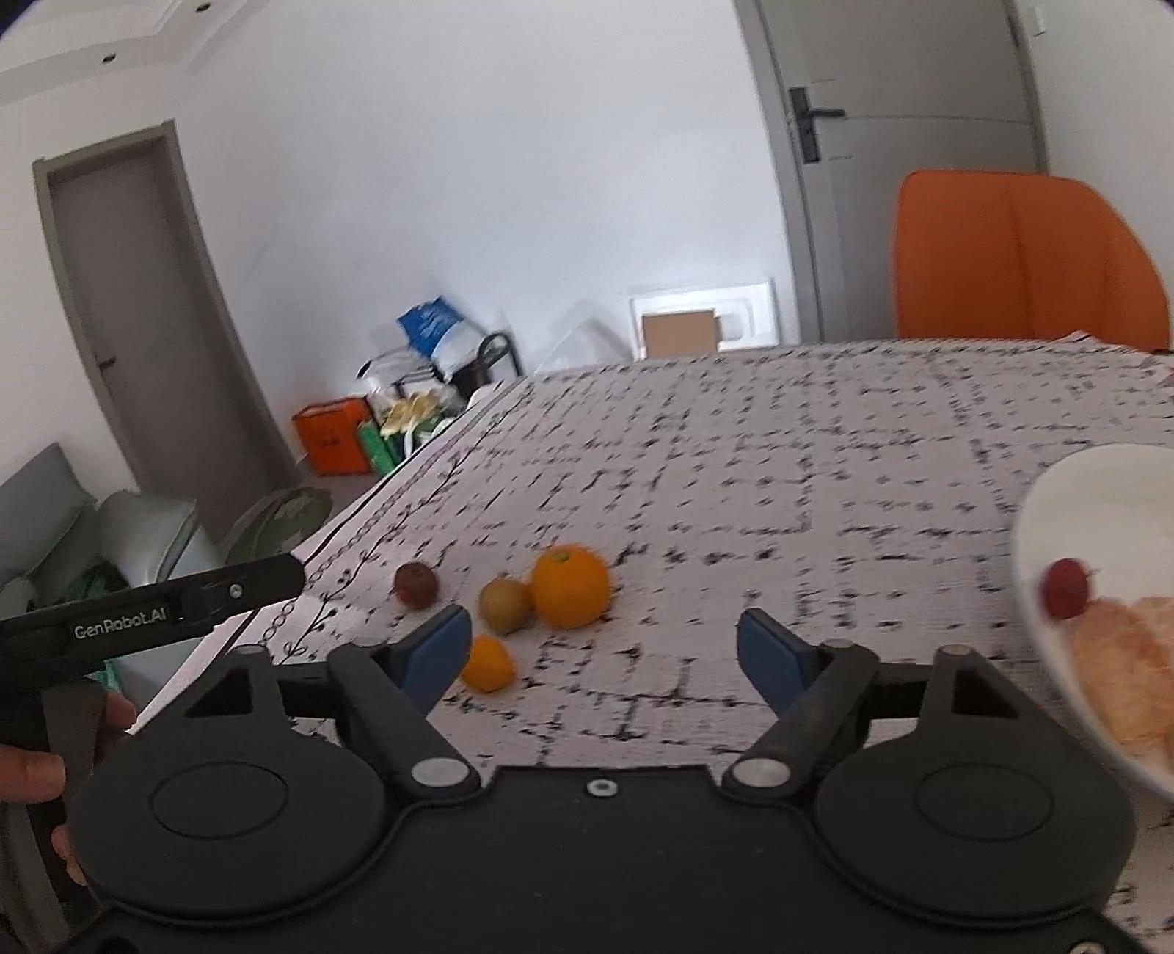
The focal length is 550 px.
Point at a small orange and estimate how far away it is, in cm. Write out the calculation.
Pixel: (569, 581)
Endpoints: (561, 545), (579, 627)
Apparent span = √((579 - 561)² + (627 - 545)²) = 84 px
Real span ≈ 3.8 cm
Depth = focal length × real span / apparent span = 550 × 3.8 / 84 = 24.9 cm
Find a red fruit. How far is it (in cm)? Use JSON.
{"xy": [1065, 588], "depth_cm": 14.9}
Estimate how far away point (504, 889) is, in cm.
4.0
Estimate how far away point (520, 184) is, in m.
1.61
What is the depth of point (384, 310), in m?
2.04
